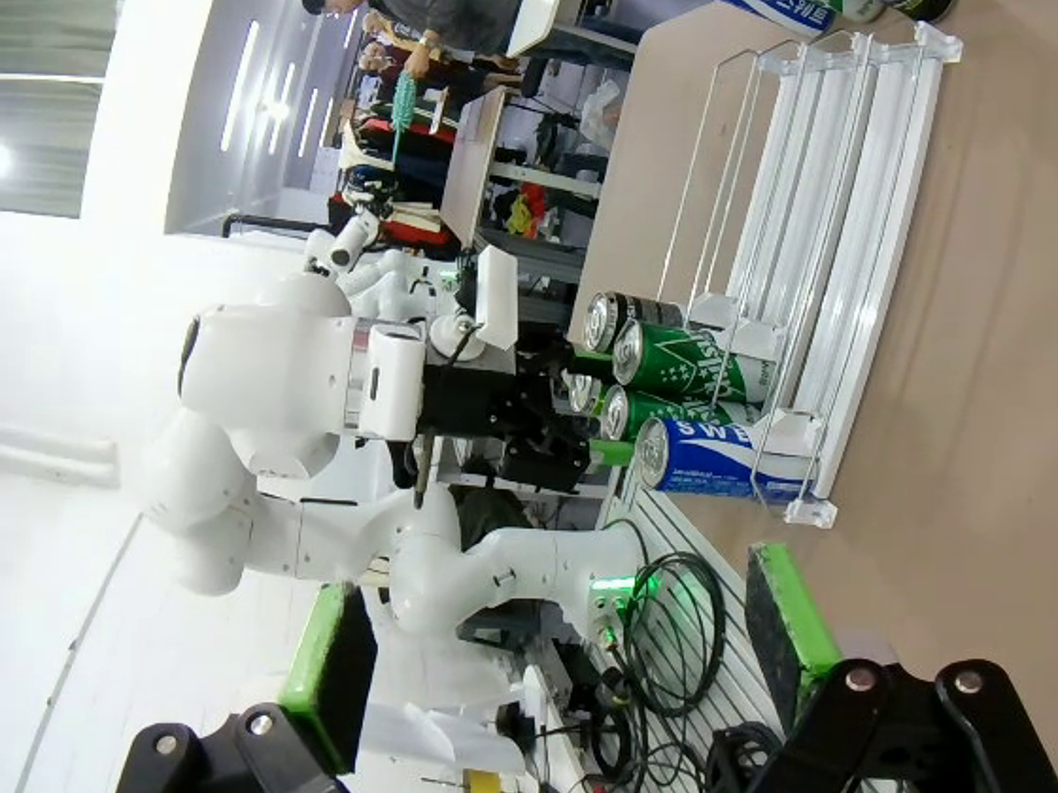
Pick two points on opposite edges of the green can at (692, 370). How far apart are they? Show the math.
Physical size: about 5.3 cm
Edge pixels: (688, 397), (698, 331)
Apparent size = sqrt((698 - 688)^2 + (397 - 331)^2) = 67 px
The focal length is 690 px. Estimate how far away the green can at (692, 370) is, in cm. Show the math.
Depth = focal length * physical size / apparent size = 690 * 5.3 / 67 = 54.6 cm
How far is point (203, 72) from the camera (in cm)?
336.0
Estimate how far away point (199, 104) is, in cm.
346.7
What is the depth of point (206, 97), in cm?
352.4
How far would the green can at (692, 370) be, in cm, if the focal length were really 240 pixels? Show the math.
Depth = focal length * physical size / apparent size = 240 * 5.3 / 67 = 19.0 cm
